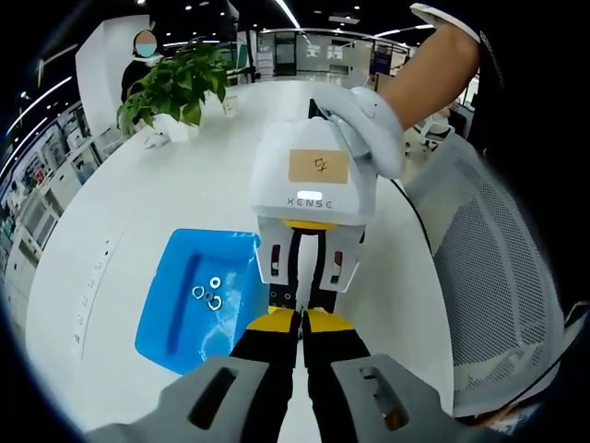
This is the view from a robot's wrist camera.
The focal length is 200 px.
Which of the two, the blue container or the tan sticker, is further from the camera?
The blue container
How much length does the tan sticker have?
26 millimetres
